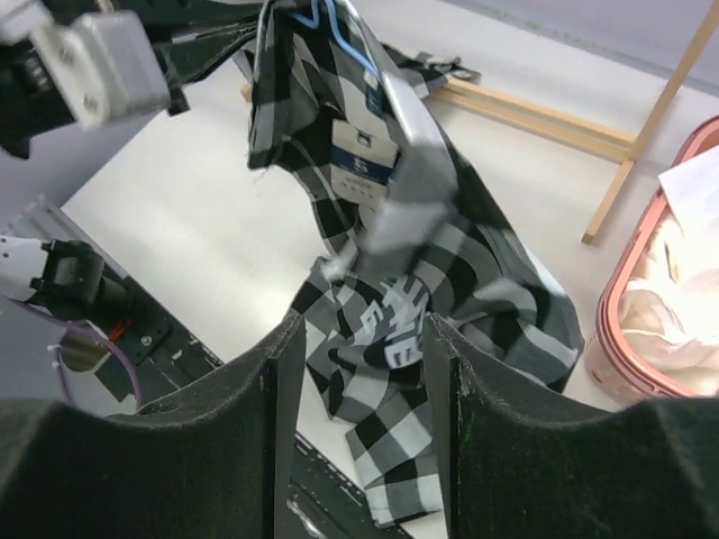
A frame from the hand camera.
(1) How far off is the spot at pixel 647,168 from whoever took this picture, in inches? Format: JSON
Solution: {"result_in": 23.0}
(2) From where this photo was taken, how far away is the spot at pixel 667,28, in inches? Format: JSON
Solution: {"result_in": 24.5}
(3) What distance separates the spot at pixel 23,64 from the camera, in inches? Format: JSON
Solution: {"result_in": 9.9}
